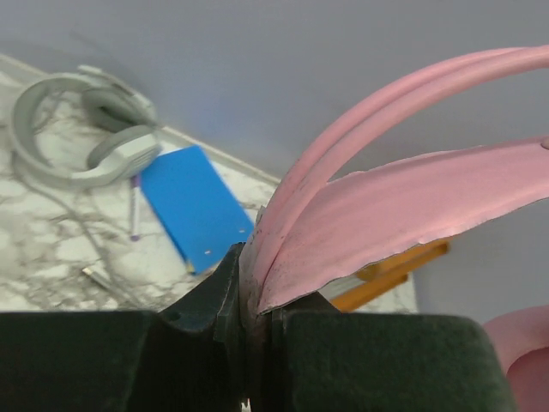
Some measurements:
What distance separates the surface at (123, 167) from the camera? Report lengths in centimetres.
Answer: 51.1cm
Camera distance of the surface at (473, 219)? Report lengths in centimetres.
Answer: 8.2cm
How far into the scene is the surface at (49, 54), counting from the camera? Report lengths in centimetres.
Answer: 54.0cm
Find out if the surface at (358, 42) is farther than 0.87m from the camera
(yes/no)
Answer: No
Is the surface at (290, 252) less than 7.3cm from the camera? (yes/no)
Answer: No
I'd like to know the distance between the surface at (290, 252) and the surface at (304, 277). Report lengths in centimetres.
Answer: 0.9cm
